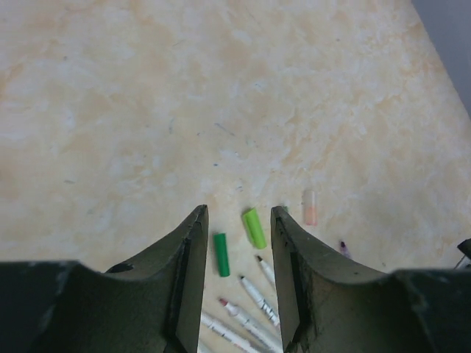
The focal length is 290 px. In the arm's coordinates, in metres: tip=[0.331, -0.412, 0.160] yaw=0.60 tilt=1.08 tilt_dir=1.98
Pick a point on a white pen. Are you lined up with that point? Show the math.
White pen: pixel (236, 312)
Going straight down, the gripper lands at: (193, 220)
Error right in the image ≈ 0.044 m
Error up in the image ≈ -0.088 m
Image right, in the arm's axes = (cos(yaw), sin(yaw)) = (cos(0.60), sin(0.60)) = (0.825, 0.565)
Image up, in the arm's axes = (-sin(yaw), cos(yaw)) = (-0.565, 0.825)
Move = error right × image right + error up × image up = 0.044 × (0.825, 0.565) + (-0.088) × (-0.565, 0.825) = (0.086, -0.048) m
New position = tip + move = (0.331, -0.412) + (0.086, -0.048) = (0.417, -0.460) m
Distance to move = √(0.086² + (-0.048)²) = 0.098 m
Lined up (within 0.02 m)? 0.098 ≥ 0.02, so no
